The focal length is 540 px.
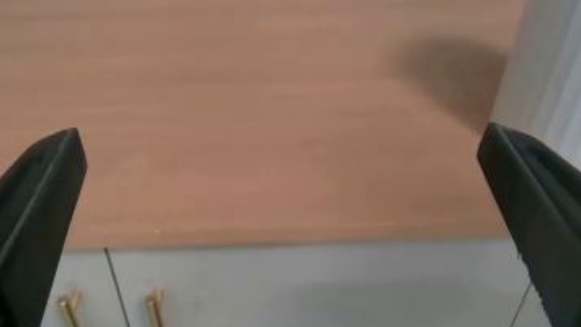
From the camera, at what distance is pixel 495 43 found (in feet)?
2.400

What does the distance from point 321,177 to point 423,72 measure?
241 millimetres

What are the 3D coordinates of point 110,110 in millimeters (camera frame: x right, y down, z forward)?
(-201, -60, 582)

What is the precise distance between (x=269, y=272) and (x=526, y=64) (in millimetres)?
291

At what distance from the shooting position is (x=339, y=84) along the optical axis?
2.082 ft

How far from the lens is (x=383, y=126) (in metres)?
0.564

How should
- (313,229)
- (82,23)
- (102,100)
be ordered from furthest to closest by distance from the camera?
(82,23) → (102,100) → (313,229)

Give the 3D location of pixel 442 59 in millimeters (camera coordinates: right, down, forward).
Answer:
(189, -131, 689)

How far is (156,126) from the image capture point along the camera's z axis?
1.827 ft

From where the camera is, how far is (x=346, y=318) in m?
0.554

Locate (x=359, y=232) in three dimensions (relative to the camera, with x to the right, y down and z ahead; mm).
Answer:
(56, 58, 453)

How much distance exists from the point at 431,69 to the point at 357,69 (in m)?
0.089

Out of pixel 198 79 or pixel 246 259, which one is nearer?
pixel 246 259

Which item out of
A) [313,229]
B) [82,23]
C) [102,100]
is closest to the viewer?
[313,229]

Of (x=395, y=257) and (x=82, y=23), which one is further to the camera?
(x=82, y=23)

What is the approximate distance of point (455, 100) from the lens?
23.98 inches

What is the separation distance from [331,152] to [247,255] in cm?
13.3

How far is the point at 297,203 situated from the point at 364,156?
95 mm

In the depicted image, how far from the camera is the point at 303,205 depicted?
46.8 centimetres

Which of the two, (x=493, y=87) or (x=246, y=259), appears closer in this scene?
(x=246, y=259)

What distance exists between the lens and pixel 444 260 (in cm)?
50.4

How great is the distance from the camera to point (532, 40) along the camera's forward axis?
47.1 centimetres

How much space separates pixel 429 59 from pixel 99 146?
1.366 ft
